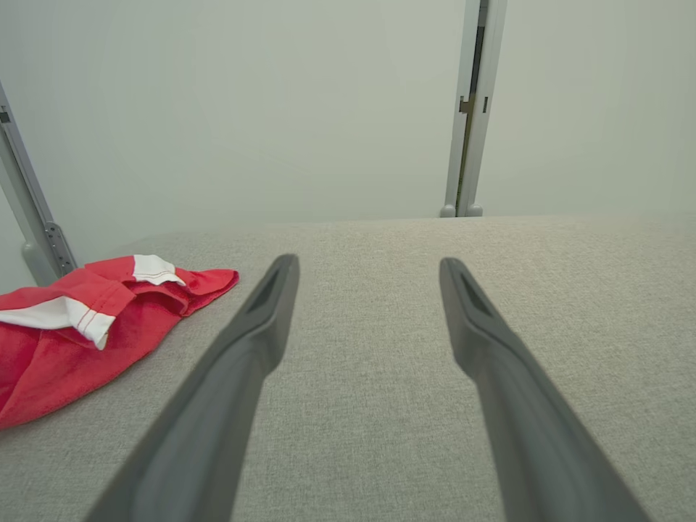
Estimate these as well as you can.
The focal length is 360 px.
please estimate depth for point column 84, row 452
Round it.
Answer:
about 23 centimetres
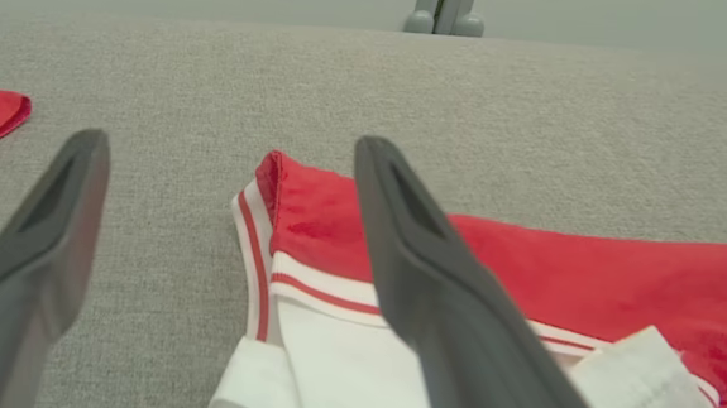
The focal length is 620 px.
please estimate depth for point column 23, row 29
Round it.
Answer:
about 38 centimetres
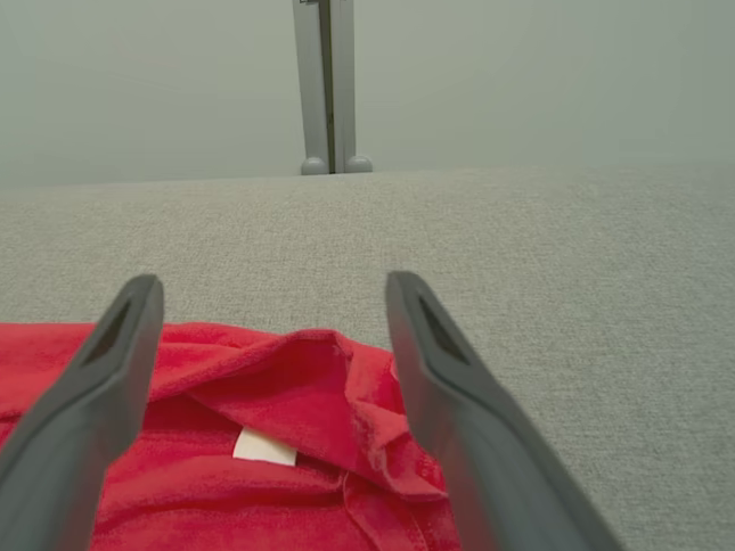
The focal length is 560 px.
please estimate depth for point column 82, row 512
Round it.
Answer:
about 7 centimetres
